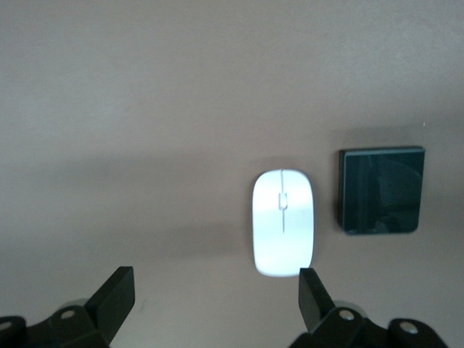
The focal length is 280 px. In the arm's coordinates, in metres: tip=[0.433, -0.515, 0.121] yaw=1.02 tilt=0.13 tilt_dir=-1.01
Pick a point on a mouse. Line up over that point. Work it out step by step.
Mouse: at (283, 206)
Where the gripper would land: (231, 212)
Gap right in the image ≈ 0.049 m
Gap up in the image ≈ 0.015 m
Image right, in the arm's axes = (cos(yaw), sin(yaw)) = (cos(1.02), sin(1.02)) = (0.523, 0.852)
Image up, in the arm's axes = (-sin(yaw), cos(yaw)) = (-0.852, 0.523)
Move = gap right * image right + gap up * image up = 0.049 * (0.523, 0.852) + 0.015 * (-0.852, 0.523) = (0.013, 0.050) m
Goal = tip + move = (0.433, -0.515) + (0.013, 0.050) = (0.446, -0.465) m
Distance to move = sqrt(0.013^2 + 0.050^2) = 0.052 m
Already lined up (within 0.02 m)? 0.052 >= 0.02, so no
